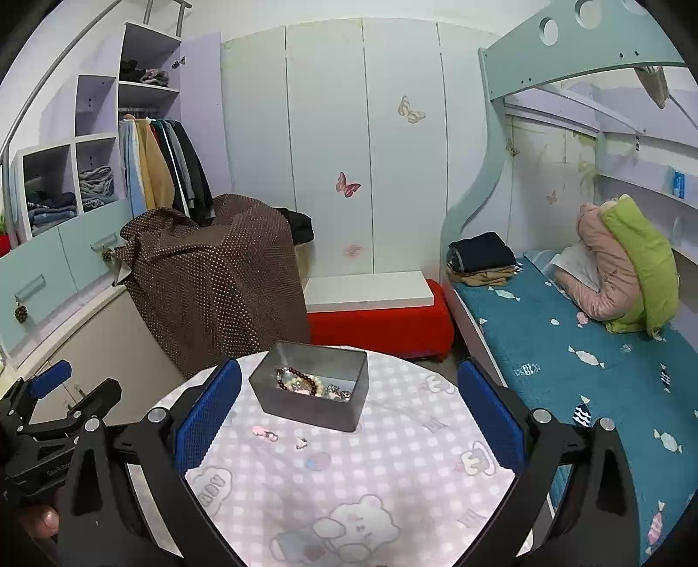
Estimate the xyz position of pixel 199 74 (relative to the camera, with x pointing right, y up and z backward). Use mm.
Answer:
(-788, 1108, -933)

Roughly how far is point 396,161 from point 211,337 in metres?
1.124

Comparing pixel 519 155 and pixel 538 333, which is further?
pixel 519 155

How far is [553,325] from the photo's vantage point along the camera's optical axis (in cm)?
83.4

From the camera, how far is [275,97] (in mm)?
1087

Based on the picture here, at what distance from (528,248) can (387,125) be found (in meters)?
1.069

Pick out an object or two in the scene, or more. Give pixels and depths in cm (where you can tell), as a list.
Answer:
- pink ornament (264, 432): 31.4 cm
- blue cover (567, 357): 67.3 cm
- brown bead bracelet (296, 378)
- red bench (379, 322): 121.6 cm
- grey metal box (305, 405): 30.8 cm
- round checked table (392, 479): 24.5 cm

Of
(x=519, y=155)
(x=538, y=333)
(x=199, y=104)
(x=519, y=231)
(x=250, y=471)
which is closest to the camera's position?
(x=250, y=471)

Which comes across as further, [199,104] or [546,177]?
[546,177]

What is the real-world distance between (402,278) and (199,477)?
4.232ft

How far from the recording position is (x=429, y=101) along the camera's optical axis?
42.01 inches

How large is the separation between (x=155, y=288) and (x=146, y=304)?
0.110m

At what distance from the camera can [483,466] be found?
23.4 cm

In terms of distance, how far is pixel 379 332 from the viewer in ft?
4.064

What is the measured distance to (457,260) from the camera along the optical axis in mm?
1171

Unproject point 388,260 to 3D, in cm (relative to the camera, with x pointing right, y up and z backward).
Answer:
(22.0, 13.1, -145.7)

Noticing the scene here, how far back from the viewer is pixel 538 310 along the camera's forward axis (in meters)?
0.929

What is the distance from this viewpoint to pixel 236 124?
1140 millimetres
